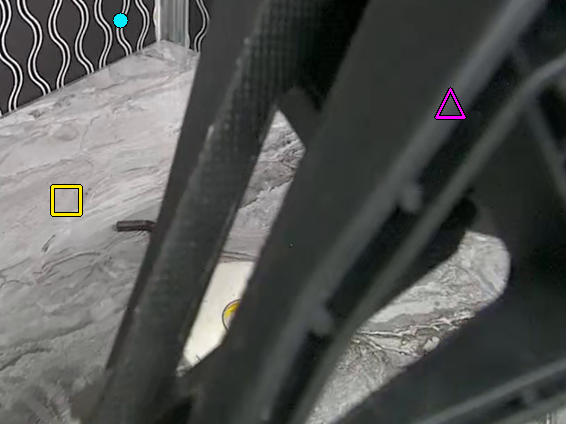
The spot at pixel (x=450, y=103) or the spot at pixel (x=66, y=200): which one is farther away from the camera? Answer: The spot at pixel (x=66, y=200)
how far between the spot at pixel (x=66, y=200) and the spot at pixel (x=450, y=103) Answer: 52 cm
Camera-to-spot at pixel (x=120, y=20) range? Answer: 78 cm
